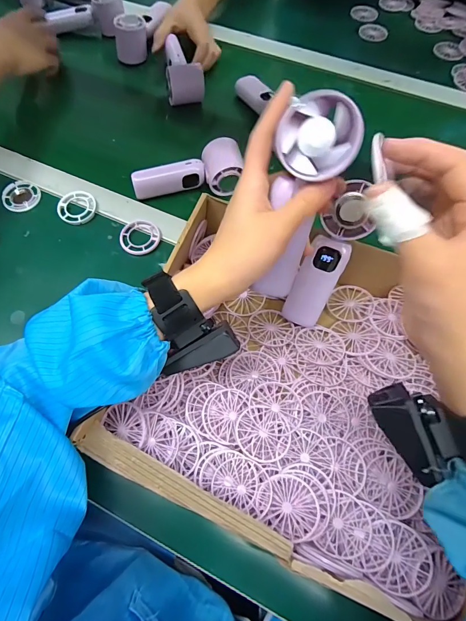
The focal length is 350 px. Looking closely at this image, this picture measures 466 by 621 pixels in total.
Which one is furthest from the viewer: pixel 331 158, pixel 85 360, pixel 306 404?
pixel 306 404

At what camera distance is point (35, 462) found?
0.232m

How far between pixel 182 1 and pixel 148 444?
2.407 ft

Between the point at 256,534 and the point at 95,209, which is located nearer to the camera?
the point at 256,534

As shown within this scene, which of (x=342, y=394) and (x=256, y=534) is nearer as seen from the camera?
(x=256, y=534)

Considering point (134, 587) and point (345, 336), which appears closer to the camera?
point (134, 587)

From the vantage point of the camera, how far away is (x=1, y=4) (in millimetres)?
733

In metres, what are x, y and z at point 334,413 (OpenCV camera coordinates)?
(0.094, 0.101, 0.356)

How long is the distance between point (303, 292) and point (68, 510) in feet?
0.991

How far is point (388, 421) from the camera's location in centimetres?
26.7

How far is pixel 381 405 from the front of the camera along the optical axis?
26.7 cm

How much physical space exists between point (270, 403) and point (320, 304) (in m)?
0.124

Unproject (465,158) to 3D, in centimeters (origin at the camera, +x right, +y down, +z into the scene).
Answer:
(12.6, -8.4, 21.3)

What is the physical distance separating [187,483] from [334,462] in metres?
0.138

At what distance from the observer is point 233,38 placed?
647mm

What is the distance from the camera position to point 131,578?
0.254 meters

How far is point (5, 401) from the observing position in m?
0.228

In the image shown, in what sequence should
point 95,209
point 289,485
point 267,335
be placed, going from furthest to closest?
point 95,209, point 267,335, point 289,485

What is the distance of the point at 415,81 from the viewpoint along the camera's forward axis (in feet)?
2.126

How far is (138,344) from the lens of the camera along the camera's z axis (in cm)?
25.8

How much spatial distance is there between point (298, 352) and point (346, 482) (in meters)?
0.129

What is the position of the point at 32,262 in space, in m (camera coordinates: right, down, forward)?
(-0.271, -0.063, 0.430)

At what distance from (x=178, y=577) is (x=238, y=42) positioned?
0.810 metres
